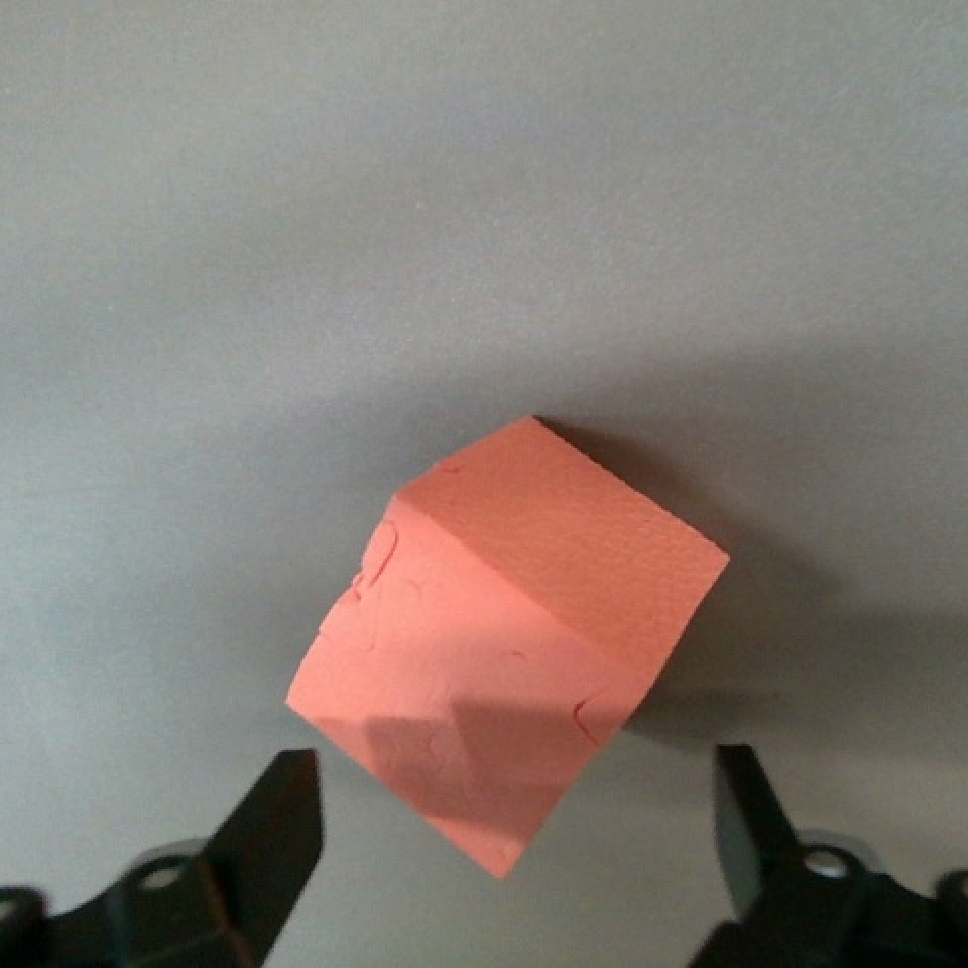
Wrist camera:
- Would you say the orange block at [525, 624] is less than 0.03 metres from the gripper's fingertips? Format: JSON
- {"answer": false}
